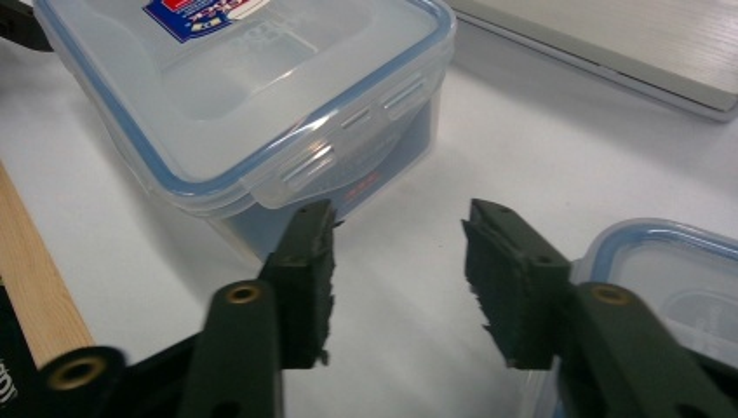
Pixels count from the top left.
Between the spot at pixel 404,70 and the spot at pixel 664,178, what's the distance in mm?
132 millimetres
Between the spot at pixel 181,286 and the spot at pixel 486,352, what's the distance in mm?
135 millimetres
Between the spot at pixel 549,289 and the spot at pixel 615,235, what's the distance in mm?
106 millimetres
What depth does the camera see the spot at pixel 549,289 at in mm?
73 millimetres
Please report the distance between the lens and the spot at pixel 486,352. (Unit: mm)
144 millimetres
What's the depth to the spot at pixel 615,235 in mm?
155 millimetres
